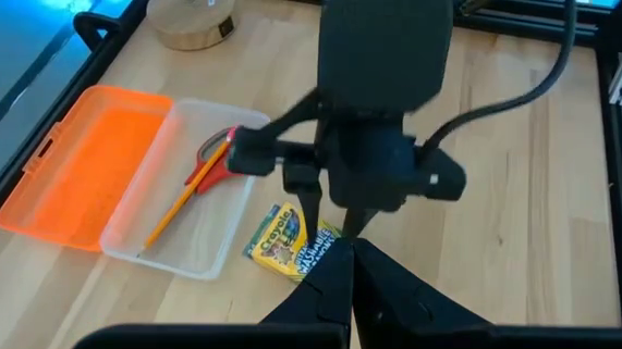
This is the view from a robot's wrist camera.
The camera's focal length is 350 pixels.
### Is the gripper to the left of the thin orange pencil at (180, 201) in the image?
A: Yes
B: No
B

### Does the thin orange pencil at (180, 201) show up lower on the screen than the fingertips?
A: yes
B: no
B

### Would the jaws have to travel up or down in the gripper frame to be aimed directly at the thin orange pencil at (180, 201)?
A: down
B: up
A

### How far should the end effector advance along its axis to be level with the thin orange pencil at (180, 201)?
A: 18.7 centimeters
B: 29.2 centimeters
B

